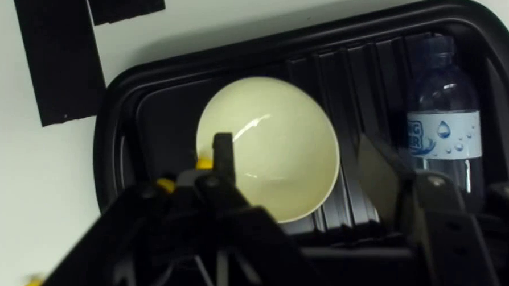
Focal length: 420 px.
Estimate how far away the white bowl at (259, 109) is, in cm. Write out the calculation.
True span ≈ 8.5 cm
Edges: (216, 93), (329, 193)
Apparent span = √((329 - 216)² + (193 - 93)²) = 151 px
Distance from the camera = focal length × true span / apparent span = 420 × 8.5 / 151 = 23.6 cm
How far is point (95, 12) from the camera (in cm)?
27.6
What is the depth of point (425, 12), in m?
0.224
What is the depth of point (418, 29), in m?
0.233
